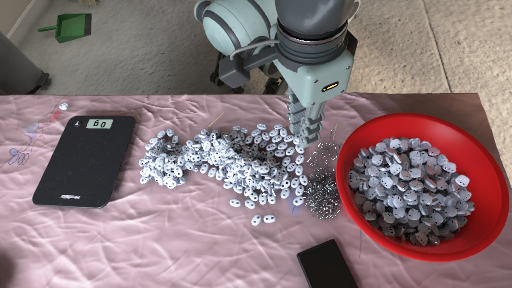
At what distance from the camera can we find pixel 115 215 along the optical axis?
0.59 metres

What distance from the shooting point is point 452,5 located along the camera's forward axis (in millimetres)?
1760

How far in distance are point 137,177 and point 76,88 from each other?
57.76 inches

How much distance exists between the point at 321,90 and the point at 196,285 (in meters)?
0.40

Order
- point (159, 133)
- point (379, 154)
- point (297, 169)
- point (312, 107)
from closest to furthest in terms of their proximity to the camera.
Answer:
point (312, 107) < point (379, 154) < point (297, 169) < point (159, 133)

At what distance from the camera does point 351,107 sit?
645 millimetres

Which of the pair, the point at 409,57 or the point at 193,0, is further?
the point at 193,0

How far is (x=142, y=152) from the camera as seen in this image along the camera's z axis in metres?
0.66

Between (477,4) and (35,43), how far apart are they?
110.82 inches

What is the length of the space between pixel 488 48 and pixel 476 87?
11.43 inches

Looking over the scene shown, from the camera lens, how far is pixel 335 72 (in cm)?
27.5

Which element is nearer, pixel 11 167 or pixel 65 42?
pixel 11 167

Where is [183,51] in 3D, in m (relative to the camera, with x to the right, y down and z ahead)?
(-0.444, -0.567, 1.829)

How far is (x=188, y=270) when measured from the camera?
52.4 cm

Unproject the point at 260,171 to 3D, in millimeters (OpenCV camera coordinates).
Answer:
(9, 52, 567)

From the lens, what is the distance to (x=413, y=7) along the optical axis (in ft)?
5.87

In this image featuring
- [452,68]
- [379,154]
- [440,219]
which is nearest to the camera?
[440,219]

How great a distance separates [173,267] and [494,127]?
4.917 ft

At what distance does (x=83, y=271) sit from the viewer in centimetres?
54.1

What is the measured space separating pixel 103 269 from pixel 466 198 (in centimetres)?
64.2

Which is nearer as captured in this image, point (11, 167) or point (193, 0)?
point (11, 167)

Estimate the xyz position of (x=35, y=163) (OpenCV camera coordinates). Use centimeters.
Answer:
(-49.8, 4.4, 67.4)

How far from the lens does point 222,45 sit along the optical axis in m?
1.03
